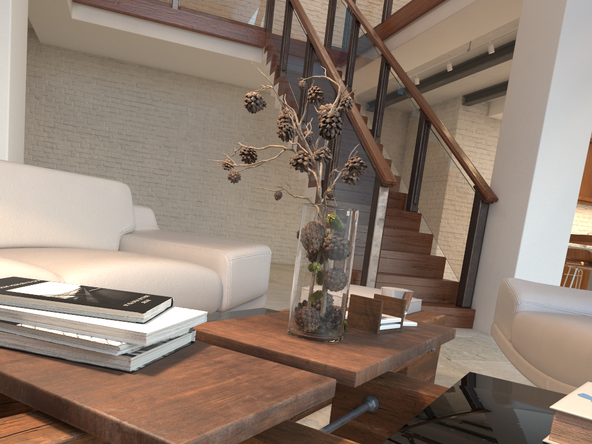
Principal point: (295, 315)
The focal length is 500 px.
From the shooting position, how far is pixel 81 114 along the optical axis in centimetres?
772

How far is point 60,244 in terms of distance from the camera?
89.6 inches

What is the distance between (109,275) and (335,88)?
349cm

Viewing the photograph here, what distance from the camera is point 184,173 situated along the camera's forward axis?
8.37 m

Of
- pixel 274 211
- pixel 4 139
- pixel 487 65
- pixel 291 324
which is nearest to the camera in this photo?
pixel 291 324

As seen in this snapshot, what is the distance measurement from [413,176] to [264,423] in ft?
15.3

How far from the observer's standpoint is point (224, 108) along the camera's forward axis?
837cm

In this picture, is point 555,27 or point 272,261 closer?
point 555,27

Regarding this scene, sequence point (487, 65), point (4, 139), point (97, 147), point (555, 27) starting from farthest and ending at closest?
point (97, 147) → point (487, 65) → point (555, 27) → point (4, 139)

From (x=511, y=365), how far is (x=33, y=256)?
2.47m

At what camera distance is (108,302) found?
0.79 metres

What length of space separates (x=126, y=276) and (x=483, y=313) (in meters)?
3.04

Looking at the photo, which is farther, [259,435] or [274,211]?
[274,211]

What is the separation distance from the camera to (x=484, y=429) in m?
0.76

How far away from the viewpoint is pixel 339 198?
14.4ft

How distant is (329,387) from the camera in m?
0.77

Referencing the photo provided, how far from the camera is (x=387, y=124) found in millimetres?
5487

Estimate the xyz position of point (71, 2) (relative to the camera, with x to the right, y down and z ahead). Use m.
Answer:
(-2.72, -3.79, 6.10)

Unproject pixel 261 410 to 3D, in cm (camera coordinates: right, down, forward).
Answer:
(-4, 12, 62)

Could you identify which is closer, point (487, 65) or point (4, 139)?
point (4, 139)

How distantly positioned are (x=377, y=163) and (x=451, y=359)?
162cm

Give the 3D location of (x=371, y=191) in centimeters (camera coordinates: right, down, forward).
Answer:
(57, -95, 383)

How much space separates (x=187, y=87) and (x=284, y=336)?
8.17 metres
